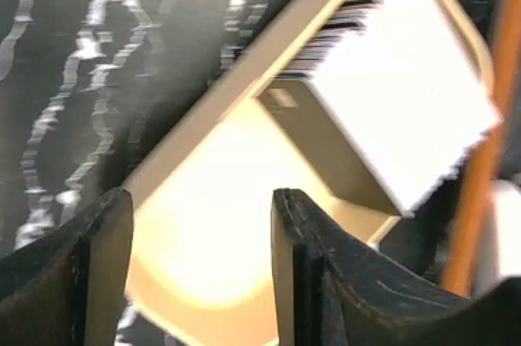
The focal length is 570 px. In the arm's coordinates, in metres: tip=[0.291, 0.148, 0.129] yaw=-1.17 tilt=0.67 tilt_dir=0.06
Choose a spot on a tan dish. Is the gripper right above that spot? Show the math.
Tan dish: at (188, 150)
Where the gripper would land: (140, 108)
Error right in the image ≈ 0.014 m
Error up in the image ≈ -0.010 m
Image right, in the arm's axes = (cos(yaw), sin(yaw)) = (cos(-1.17), sin(-1.17)) = (0.390, -0.921)
Image up, in the arm's axes = (-sin(yaw), cos(yaw)) = (0.921, 0.390)
Move = error right * image right + error up * image up = 0.014 * (0.390, -0.921) + (-0.010) * (0.921, 0.390) = (-0.004, -0.017) m
New position = tip + move = (0.291, 0.148) + (-0.004, -0.017) = (0.287, 0.131) m
Length of the move = sqrt((-0.004)^2 + (-0.017)^2) = 0.017 m
Lined up (within 0.02 m)? 0.017 < 0.02, so yes
